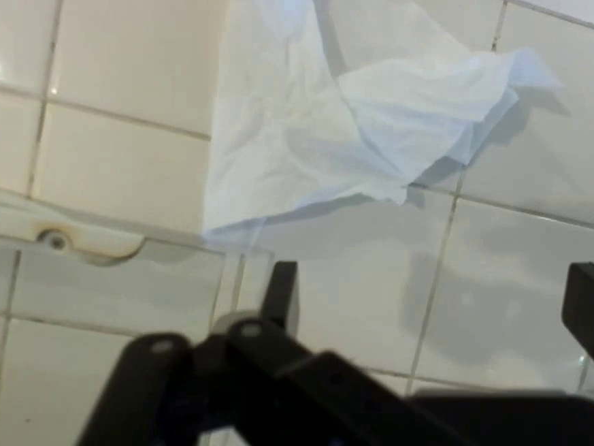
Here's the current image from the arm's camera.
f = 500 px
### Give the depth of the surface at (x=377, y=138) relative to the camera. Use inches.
approximately 9.5 inches

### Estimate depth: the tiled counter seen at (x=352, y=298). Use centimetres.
approximately 28.8 centimetres

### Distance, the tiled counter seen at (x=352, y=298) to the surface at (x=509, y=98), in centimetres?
approximately 14.5 centimetres

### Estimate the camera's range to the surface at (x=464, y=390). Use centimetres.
approximately 30.2 centimetres

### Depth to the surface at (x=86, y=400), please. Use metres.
approximately 0.286 metres

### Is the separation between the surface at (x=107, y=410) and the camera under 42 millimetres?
no

